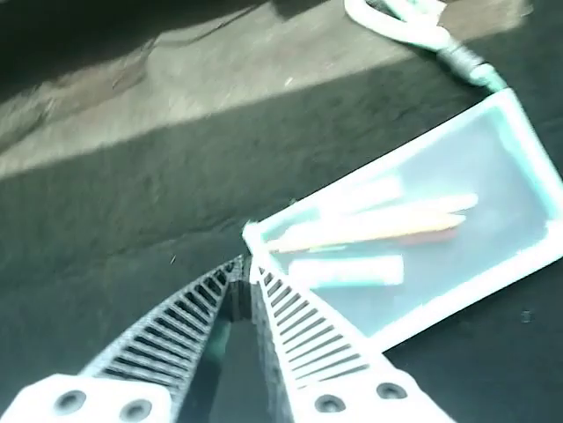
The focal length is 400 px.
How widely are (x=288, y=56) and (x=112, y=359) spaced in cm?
33.6

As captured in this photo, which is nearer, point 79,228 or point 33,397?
point 33,397

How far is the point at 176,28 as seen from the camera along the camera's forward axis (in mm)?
408

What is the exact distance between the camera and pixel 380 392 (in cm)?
7.8

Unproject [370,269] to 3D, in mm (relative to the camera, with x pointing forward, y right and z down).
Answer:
(309, 69, 45)

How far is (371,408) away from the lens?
73 mm

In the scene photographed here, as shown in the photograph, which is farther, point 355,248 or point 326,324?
point 355,248

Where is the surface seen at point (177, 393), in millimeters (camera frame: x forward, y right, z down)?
(80, -21, 36)

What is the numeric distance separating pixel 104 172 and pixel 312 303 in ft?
1.126

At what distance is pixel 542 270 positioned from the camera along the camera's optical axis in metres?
0.280

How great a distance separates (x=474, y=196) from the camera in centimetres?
30.1

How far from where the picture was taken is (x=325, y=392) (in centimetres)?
7.6

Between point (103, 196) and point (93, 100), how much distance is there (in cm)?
10.8

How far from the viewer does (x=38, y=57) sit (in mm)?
445

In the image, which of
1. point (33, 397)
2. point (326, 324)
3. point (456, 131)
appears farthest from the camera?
point (456, 131)

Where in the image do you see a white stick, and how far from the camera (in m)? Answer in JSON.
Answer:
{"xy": [374, 194], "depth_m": 0.319}

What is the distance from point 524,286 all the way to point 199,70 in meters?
0.335

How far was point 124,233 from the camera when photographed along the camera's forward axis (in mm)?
371
